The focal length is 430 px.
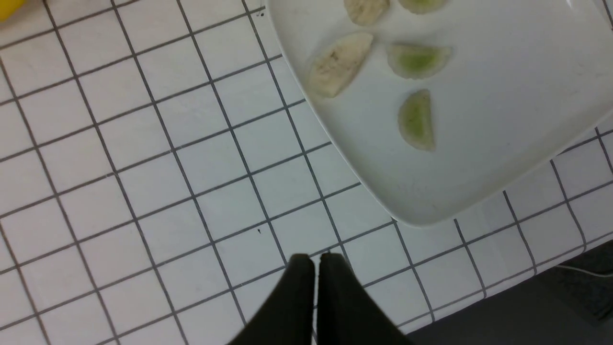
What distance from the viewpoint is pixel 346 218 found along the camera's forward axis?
0.350 m

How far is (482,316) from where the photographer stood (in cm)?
38.2

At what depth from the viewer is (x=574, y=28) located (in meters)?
0.357

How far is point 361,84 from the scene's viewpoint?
1.131ft

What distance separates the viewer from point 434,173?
349 mm

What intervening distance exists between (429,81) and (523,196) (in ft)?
0.409

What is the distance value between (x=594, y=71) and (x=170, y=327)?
1.307ft

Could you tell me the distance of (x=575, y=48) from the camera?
0.360m

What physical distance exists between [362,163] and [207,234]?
13.4 centimetres

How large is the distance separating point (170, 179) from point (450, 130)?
0.227 metres

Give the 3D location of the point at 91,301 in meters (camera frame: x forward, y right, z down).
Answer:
(0.332, -0.166, 0.094)

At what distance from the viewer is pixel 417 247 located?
354mm

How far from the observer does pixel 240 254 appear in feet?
1.123

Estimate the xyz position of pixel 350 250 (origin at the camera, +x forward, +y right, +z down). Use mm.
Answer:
(350, 34, 59)

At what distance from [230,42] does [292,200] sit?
0.134 meters

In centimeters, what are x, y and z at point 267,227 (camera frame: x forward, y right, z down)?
(34.5, -3.3, 4.0)

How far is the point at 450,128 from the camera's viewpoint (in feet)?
1.156

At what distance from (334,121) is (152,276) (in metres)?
0.186
